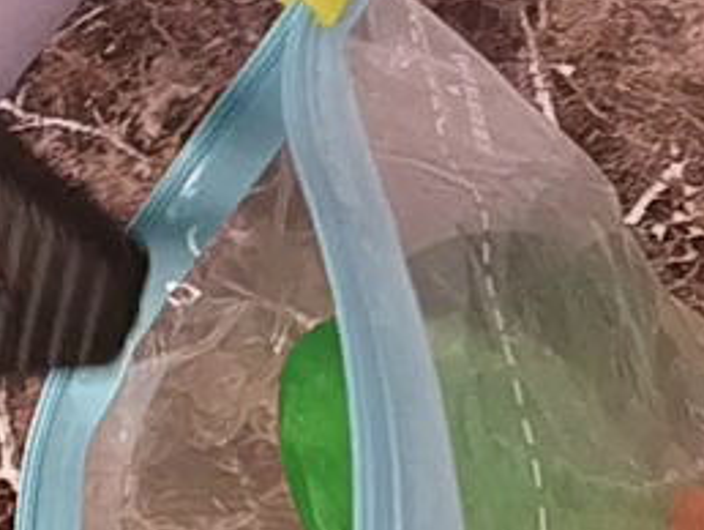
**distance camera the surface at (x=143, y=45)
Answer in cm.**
56.9 cm.

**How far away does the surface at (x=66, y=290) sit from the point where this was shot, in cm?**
10.3 cm, roughly.

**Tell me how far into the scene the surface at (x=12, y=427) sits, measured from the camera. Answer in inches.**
Looks like 18.8 in.

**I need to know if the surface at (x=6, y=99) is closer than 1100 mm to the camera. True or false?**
True.

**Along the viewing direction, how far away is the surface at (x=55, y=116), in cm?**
Somewhere near 57.5 cm.

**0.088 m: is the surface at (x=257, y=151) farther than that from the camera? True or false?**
True.

